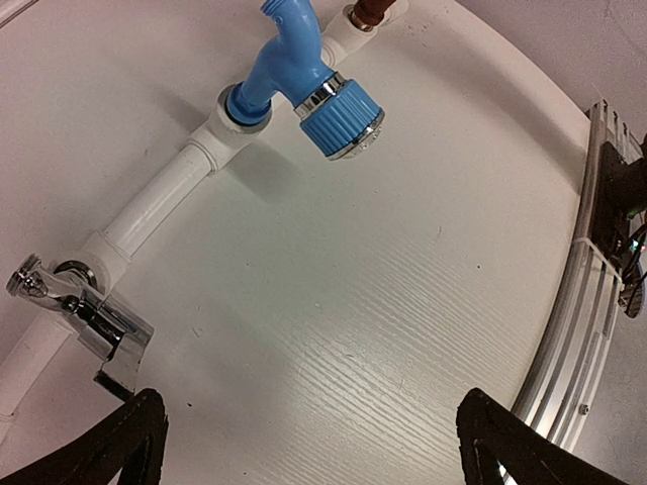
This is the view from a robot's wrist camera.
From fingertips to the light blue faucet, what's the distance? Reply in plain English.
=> I'd put it at 0.126 m.
